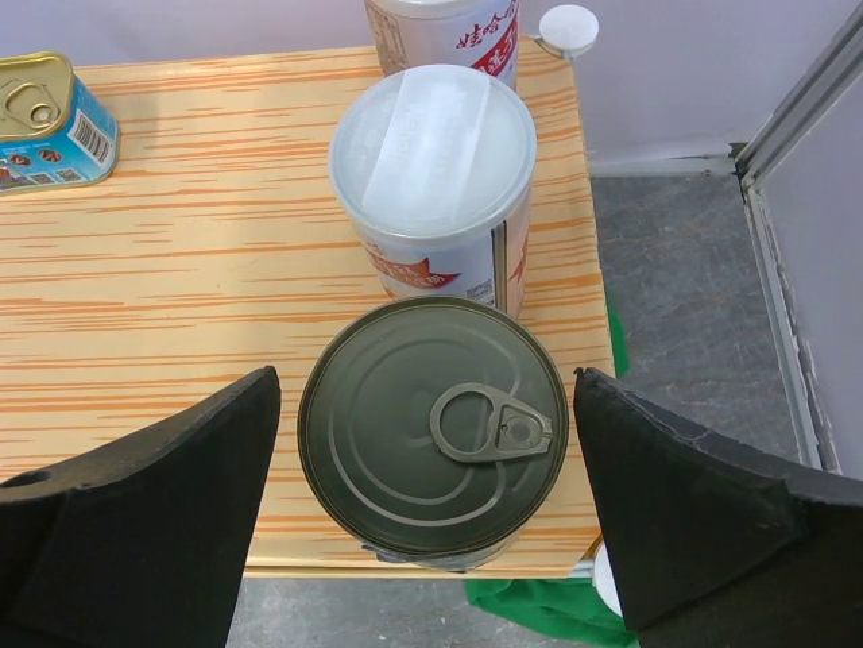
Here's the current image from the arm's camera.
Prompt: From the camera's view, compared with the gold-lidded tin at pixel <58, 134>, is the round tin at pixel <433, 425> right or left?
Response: right

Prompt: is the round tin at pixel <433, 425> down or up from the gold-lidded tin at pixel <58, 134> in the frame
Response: down

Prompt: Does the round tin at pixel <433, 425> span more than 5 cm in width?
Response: yep

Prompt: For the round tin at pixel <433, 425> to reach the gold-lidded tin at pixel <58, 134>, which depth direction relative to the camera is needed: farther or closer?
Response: farther

